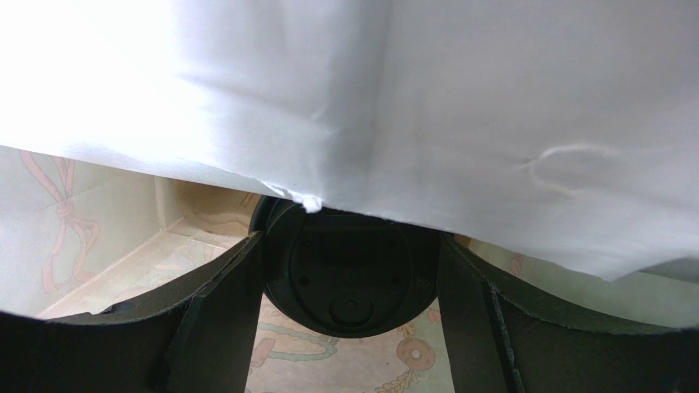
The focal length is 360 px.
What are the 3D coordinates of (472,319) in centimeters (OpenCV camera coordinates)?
(3.5, 3.5, 10.3)

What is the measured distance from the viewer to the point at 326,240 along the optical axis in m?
0.14

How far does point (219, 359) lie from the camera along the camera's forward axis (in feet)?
0.31

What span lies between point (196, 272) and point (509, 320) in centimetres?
8.2

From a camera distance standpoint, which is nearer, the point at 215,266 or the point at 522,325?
the point at 522,325

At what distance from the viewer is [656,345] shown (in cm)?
4.3

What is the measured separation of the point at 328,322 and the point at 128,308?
8.9cm

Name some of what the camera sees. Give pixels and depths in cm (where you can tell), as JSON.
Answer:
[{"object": "takeout coffee", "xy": [349, 283], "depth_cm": 14.4}, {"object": "paper bag", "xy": [410, 106]}]

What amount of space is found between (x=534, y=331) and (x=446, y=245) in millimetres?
65

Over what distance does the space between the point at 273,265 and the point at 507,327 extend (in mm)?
90

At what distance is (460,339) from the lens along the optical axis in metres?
0.11

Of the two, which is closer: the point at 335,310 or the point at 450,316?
the point at 450,316

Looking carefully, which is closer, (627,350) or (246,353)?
(627,350)

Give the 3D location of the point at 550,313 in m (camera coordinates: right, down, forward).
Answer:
(0.040, 0.023, 0.072)

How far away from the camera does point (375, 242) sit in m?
0.14

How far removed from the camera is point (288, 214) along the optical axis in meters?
0.13

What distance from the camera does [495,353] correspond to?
0.09 m

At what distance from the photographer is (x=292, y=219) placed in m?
0.13
